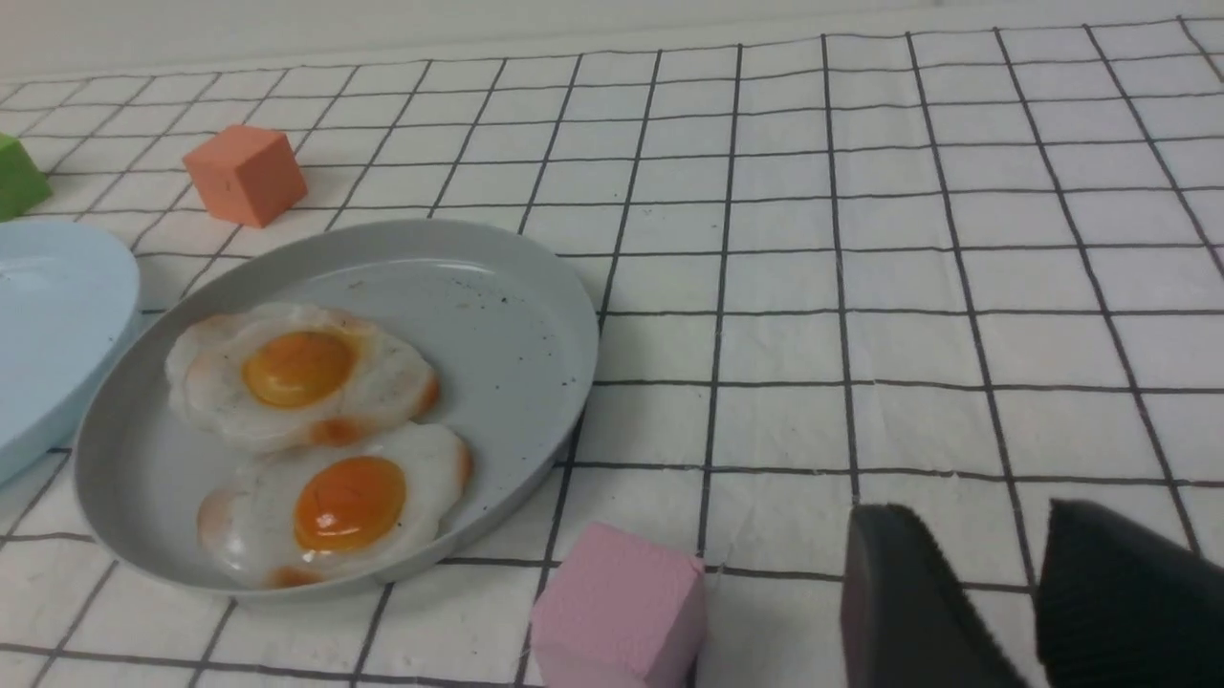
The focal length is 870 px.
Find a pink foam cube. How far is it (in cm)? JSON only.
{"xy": [616, 612], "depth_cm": 21.9}
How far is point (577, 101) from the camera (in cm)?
48.4
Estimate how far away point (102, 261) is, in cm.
40.2
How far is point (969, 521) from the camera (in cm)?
26.5
